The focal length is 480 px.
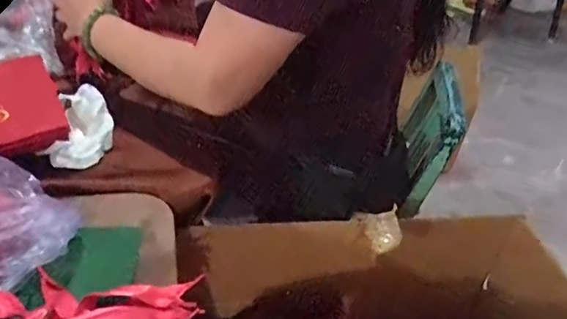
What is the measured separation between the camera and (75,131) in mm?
597

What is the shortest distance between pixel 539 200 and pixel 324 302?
3.355ft

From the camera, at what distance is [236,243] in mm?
698

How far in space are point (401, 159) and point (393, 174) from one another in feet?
0.118

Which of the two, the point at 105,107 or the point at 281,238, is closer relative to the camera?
the point at 105,107

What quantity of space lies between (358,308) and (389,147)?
0.262m

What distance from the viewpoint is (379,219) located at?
63.0cm

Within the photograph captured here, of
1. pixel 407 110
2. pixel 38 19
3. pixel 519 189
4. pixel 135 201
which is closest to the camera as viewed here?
pixel 135 201

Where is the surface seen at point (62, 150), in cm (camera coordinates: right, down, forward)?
(-26.5, -1.1, 57.8)

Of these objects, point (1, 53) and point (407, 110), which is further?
point (407, 110)

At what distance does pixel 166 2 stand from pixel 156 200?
0.511m

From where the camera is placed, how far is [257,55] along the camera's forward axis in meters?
0.567

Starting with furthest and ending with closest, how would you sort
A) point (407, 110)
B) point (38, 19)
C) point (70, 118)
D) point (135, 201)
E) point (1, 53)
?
point (407, 110) → point (38, 19) → point (1, 53) → point (70, 118) → point (135, 201)

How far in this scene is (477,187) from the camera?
1472 millimetres

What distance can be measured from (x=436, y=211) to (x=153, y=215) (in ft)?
3.939

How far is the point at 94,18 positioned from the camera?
657 mm

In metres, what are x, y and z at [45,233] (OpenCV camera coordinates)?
(-0.207, 0.064, 0.418)

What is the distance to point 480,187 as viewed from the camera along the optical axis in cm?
147.1

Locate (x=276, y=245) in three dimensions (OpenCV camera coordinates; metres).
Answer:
(-0.010, 0.127, 0.713)

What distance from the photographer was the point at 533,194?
57.58 inches

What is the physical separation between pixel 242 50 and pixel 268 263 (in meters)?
0.326

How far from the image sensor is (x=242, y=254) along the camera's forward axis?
710mm

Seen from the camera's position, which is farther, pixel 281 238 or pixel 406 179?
pixel 406 179
